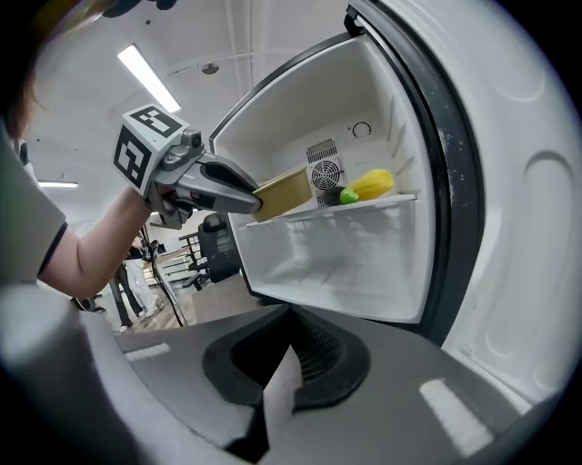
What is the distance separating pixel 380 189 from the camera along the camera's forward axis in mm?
212

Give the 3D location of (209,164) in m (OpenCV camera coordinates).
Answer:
(-0.111, -0.094, 0.158)

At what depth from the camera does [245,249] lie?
1.183 ft

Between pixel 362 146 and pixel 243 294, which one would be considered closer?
pixel 362 146

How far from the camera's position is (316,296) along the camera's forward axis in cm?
28.0

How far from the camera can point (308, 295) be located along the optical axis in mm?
290

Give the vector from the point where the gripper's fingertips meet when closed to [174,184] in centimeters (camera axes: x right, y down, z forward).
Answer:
(-11.9, -10.6, 1.0)

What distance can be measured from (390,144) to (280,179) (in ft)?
0.852

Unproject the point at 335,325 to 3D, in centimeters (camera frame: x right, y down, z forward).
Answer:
(2.4, 5.1, 6.6)

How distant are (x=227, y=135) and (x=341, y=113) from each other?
297 millimetres

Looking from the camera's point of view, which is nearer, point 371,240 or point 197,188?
point 197,188

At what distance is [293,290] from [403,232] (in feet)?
1.038

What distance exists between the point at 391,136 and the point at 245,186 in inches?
10.95

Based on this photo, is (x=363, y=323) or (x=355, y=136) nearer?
(x=363, y=323)

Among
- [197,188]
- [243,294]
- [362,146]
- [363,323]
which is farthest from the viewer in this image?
[243,294]

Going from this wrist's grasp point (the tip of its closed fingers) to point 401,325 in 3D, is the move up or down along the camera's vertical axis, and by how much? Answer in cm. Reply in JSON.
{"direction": "down", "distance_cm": 9.3}

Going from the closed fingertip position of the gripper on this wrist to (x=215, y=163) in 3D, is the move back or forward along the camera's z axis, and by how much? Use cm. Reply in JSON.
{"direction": "forward", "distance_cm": 5.9}

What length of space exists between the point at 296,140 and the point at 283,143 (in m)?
0.042

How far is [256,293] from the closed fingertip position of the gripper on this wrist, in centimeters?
30.1

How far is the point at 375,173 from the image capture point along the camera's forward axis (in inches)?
8.32

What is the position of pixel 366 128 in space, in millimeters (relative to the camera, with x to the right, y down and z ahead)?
(191, -268, 272)

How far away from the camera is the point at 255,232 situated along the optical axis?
389 millimetres

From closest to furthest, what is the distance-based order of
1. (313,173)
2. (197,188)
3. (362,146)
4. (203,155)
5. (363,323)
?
(363,323) → (197,188) → (203,155) → (362,146) → (313,173)

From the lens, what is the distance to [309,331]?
75 mm

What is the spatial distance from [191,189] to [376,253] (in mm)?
424

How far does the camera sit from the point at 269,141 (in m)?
0.363

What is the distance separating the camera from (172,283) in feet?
9.166
